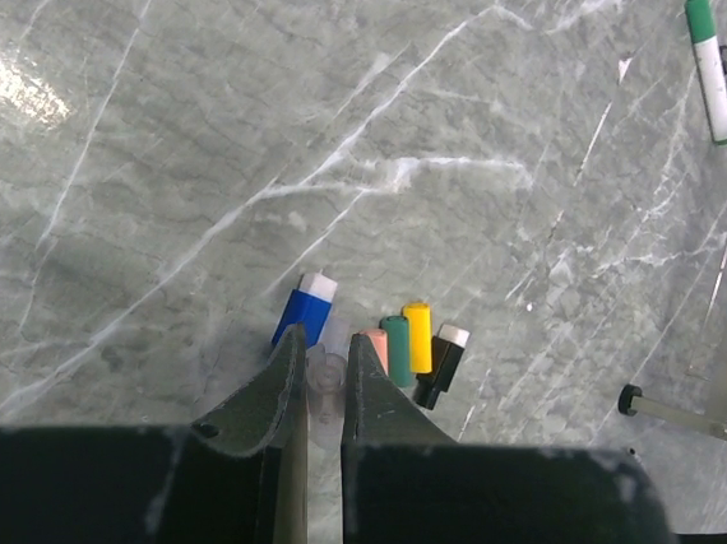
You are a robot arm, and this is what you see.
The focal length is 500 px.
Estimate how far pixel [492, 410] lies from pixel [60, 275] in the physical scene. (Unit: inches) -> 8.8 inches
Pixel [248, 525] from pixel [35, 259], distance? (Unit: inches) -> 4.7 inches
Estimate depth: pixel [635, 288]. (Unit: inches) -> 14.1 inches
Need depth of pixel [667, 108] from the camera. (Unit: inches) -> 13.7 inches
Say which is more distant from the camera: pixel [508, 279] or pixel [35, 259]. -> pixel [508, 279]
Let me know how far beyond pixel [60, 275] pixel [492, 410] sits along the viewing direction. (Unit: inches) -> 5.3 inches
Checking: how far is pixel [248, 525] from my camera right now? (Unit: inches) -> 2.3 inches
